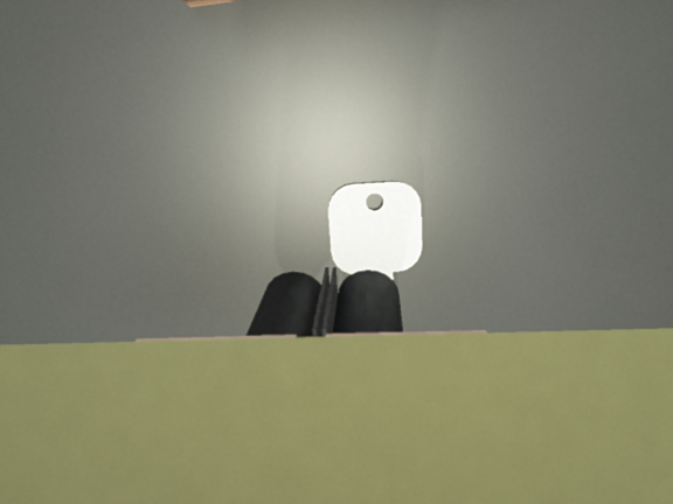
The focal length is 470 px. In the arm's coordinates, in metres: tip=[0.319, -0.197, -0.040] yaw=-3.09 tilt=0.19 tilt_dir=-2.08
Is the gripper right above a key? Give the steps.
Key: at (376, 228)
Where the gripper would land: (332, 290)
Gap right in the image ≈ 0.010 m
Gap up in the image ≈ 0.016 m
Image right, in the arm's axes = (cos(yaw), sin(yaw)) = (cos(-3.09), sin(-3.09)) = (-0.999, -0.052)
Image up, in the arm's axes = (-sin(yaw), cos(yaw)) = (0.052, -0.999)
Move = gap right · image right + gap up · image up = 0.010 · (-0.999, -0.052) + 0.016 · (0.052, -0.999) = (-0.009, -0.017) m
New position = tip + move = (0.319, -0.197) + (-0.009, -0.017) = (0.310, -0.214) m
Distance to move = √((-0.009)² + (-0.017)²) = 0.019 m
Lined up (within 0.02 m)? 0.019 < 0.02, so yes
